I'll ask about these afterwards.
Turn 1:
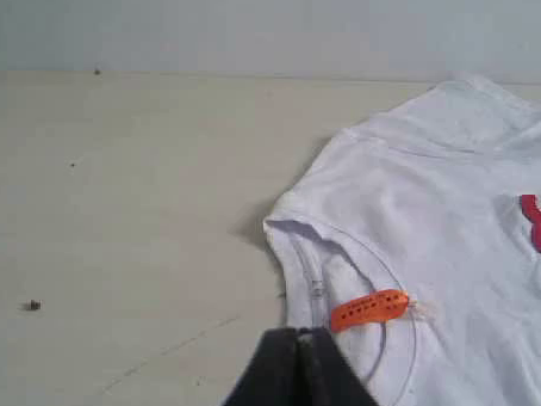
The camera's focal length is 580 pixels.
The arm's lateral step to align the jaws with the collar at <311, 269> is 0.013 meters right.
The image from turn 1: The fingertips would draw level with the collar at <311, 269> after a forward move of 0.261 meters.
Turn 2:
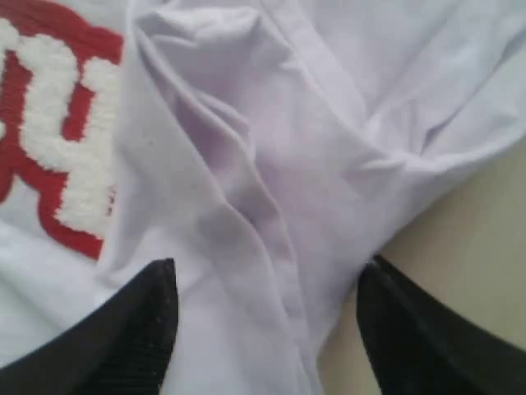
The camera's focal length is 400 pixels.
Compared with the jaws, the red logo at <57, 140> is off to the left.
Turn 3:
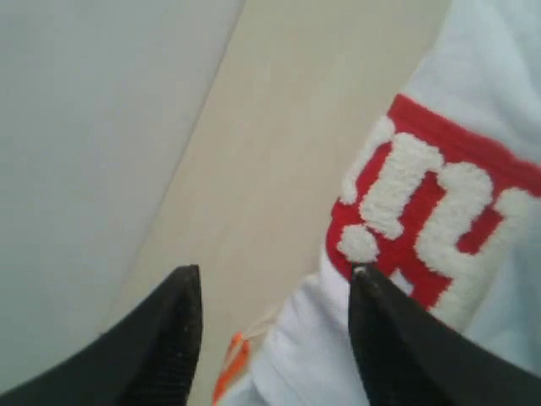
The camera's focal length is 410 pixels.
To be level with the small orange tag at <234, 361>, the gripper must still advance 0.156 meters.
